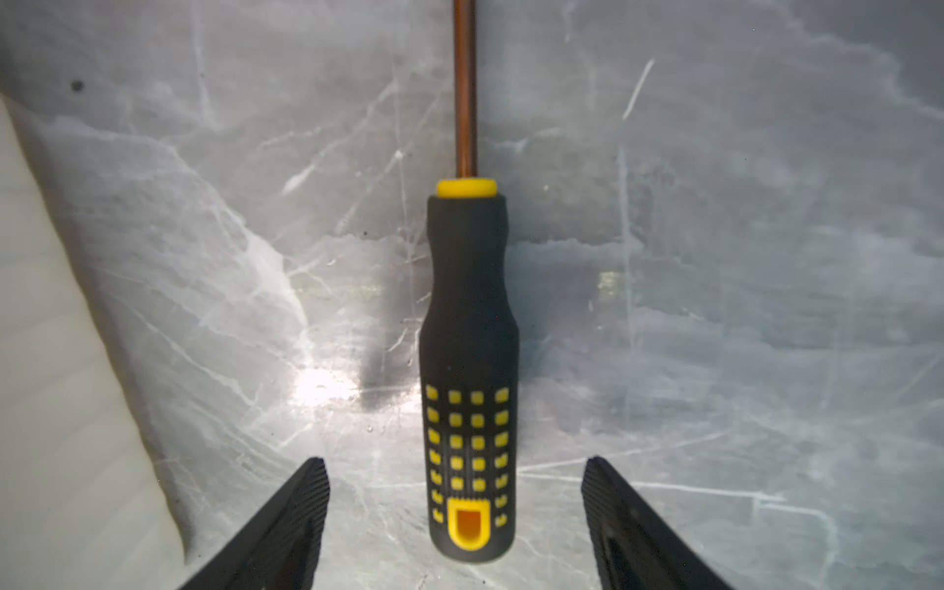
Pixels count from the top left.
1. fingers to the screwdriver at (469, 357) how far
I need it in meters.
0.043 meters
